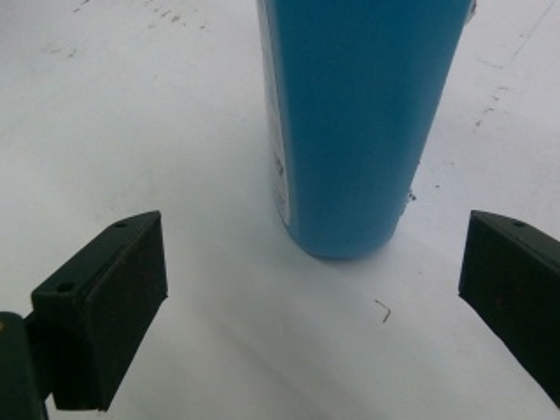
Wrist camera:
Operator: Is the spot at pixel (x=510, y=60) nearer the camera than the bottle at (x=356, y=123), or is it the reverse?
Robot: The bottle at (x=356, y=123) is closer to the camera.
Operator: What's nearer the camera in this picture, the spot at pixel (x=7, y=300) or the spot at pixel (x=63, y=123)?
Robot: Pretty sure it's the spot at pixel (x=7, y=300).
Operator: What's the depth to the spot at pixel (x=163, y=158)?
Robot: Its depth is about 184 millimeters.
